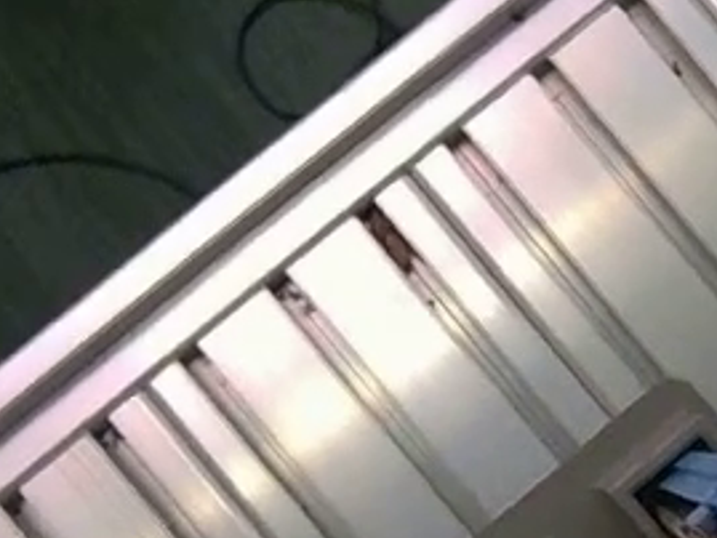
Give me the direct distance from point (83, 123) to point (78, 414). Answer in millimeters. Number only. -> 974
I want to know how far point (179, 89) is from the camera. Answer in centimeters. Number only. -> 130.5
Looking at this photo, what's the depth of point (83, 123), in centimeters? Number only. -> 131.5
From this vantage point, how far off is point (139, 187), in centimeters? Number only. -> 129.5
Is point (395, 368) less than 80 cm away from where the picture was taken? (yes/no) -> yes
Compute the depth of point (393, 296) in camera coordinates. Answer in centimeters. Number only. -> 37.8
